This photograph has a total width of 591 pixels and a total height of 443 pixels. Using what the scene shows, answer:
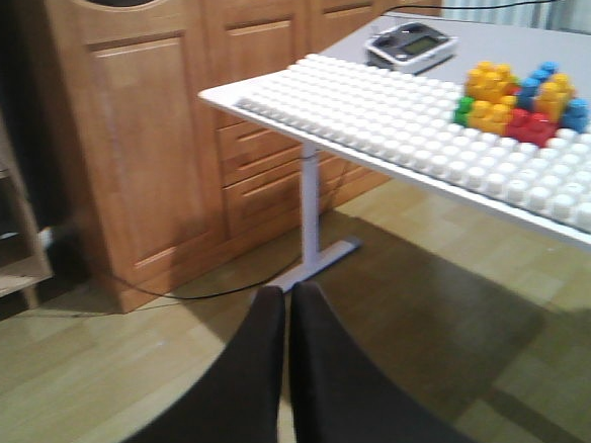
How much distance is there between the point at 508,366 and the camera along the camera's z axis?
130.2cm

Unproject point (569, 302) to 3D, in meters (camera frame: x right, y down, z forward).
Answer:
(0.791, 0.234, 1.486)

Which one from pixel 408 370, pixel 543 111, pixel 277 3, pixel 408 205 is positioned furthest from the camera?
pixel 408 205

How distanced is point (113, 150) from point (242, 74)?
436mm

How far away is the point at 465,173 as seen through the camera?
755mm

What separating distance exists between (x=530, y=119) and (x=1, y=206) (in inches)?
62.99

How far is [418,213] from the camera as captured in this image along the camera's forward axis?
6.338ft

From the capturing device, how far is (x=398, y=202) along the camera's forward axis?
2.01m

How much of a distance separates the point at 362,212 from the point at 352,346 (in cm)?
188.9

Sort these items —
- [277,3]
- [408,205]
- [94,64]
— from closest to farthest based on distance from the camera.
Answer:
1. [94,64]
2. [277,3]
3. [408,205]

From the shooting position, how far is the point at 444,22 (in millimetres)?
1218

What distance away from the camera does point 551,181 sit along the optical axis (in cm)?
69.9

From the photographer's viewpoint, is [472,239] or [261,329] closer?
[261,329]

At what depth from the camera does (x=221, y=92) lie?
121.0cm

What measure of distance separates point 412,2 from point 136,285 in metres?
1.41

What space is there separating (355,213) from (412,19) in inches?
32.65

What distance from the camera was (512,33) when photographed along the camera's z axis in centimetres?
109.0

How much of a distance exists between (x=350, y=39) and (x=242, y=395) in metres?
1.28

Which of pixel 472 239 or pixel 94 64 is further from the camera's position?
pixel 472 239

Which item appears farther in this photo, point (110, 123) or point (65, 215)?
point (65, 215)

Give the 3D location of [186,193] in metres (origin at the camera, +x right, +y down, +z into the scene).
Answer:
(-0.322, -0.082, 1.478)

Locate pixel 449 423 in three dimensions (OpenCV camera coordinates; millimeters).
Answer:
(349, 455, 1173)

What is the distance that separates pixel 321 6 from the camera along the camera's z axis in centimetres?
155.7
